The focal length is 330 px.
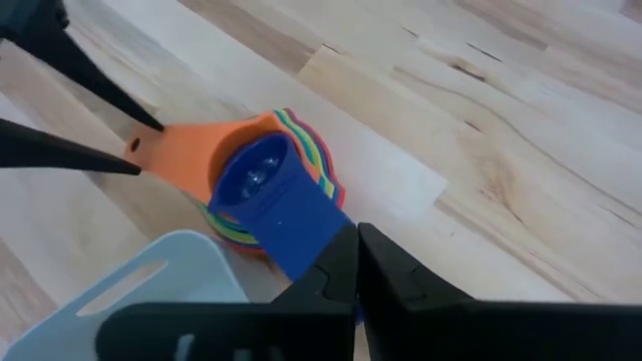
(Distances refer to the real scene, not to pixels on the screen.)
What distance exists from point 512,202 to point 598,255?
0.06 metres

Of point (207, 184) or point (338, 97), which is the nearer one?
point (207, 184)

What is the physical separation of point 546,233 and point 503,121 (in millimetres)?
82

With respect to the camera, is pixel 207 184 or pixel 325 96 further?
pixel 325 96

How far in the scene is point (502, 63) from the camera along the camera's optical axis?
0.24m

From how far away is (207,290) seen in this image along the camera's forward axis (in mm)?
239

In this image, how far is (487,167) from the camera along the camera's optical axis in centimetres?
23.1

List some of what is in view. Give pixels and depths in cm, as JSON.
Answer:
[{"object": "orange cup", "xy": [191, 150], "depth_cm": 19.4}]

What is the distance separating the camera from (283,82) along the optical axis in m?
0.27

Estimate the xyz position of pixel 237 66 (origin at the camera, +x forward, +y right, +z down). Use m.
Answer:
(0.284, -0.076, -0.101)

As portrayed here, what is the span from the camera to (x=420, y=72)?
0.26m

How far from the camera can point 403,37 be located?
0.26 meters

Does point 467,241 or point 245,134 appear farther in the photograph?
point 467,241

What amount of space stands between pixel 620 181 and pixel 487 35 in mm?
138

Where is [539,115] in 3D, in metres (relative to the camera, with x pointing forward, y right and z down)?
(0.232, 0.153, -0.048)

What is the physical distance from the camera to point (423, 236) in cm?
22.7

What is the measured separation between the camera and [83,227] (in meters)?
0.27

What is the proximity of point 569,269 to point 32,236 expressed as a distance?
41.3 cm
